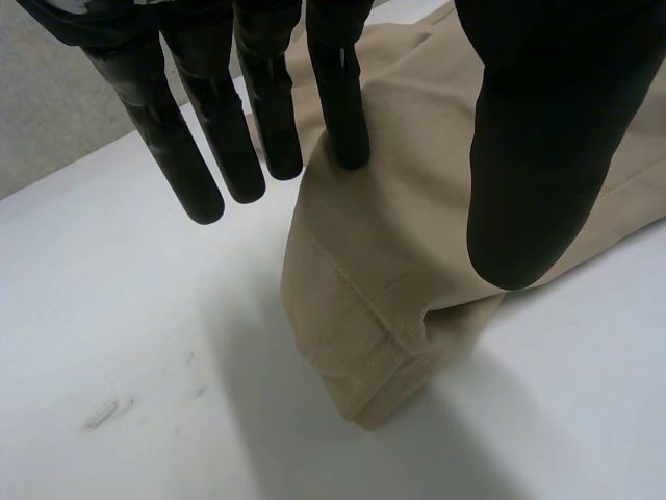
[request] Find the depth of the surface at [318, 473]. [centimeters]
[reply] approx. 14 cm
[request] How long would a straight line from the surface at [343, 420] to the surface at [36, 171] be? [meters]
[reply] approx. 0.69 m
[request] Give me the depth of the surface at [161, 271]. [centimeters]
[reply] approx. 28 cm
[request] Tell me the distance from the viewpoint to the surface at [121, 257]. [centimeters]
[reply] approx. 32 cm
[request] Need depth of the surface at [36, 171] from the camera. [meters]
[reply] approx. 0.63 m
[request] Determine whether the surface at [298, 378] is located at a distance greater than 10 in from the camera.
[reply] no
